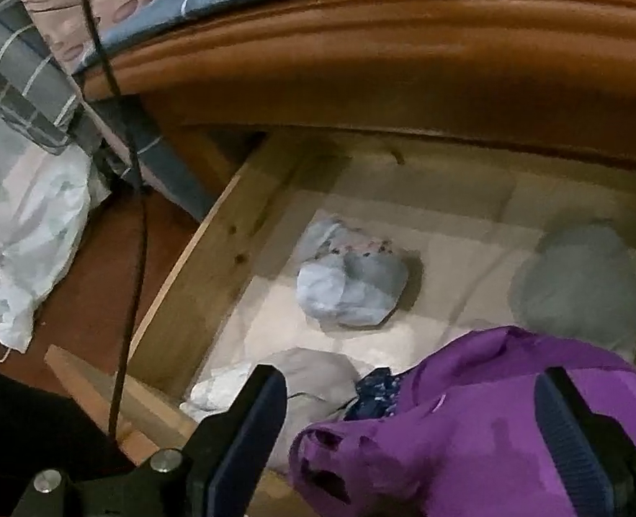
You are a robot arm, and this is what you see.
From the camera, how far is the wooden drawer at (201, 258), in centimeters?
34.6
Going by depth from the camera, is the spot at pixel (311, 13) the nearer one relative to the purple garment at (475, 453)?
Yes
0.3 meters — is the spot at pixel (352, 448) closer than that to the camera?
Yes
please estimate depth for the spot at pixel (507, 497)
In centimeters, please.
15.5
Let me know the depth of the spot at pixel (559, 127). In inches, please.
6.0
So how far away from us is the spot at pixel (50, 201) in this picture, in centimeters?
96.8
